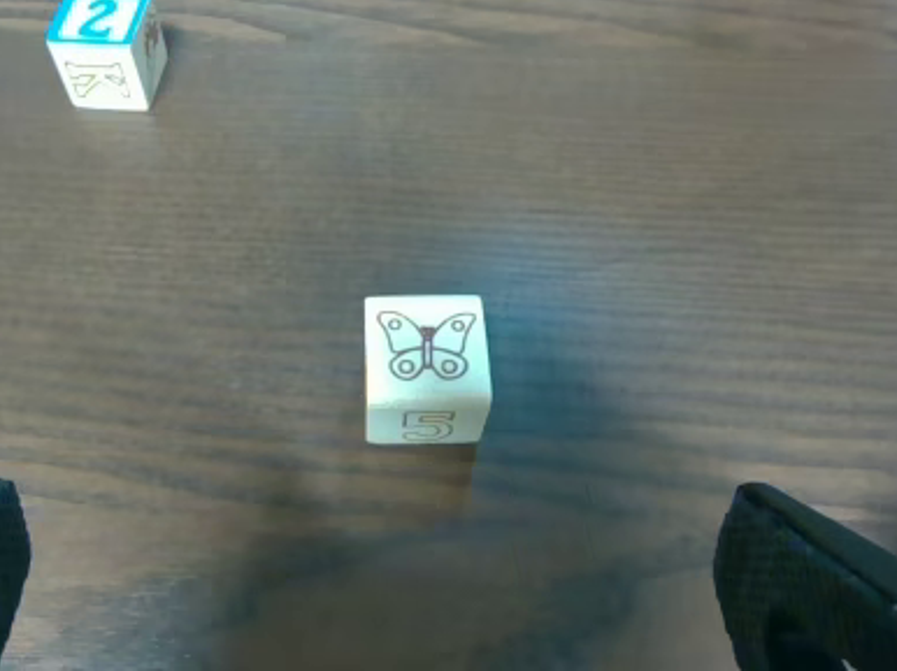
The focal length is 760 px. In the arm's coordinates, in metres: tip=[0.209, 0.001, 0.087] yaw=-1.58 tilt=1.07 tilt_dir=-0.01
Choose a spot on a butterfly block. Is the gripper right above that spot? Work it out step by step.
Butterfly block: pixel (431, 391)
Where the gripper would land: (357, 642)
Offset right in the image ≈ 0.017 m
Offset up in the image ≈ 0.050 m
Image right, in the arm's axes = (cos(yaw), sin(yaw)) = (cos(-1.58), sin(-1.58)) = (-0.009, -1.000)
Image up, in the arm's axes = (-sin(yaw), cos(yaw)) = (1.000, -0.009)
Move = offset right · image right + offset up · image up = 0.017 · (-0.009, -1.000) + 0.050 · (1.000, -0.009) = (0.050, -0.017) m
New position = tip + move = (0.209, 0.001) + (0.050, -0.017) = (0.259, -0.016) m
Distance to move = √(0.050² + (-0.017)²) = 0.053 m
Lined up (within 0.02 m)? 0.053 ≥ 0.02, so no
